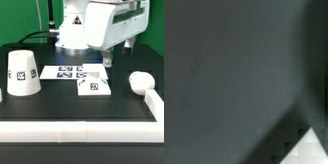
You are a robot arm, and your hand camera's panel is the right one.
Depth estimate for point column 313, row 9, please.

roughly 201 mm

distance camera point column 208, row 66

roughly 195 mm

How far is point column 298, row 69 from where the picture was taken?

roughly 208 mm

Find the real distance, not the image one, between point column 240, row 72 and point column 313, row 9.

roughly 59 mm

Report the depth value at point column 300, row 126.

roughly 218 mm

Camera-to-point column 265, row 79 range?

roughly 205 mm

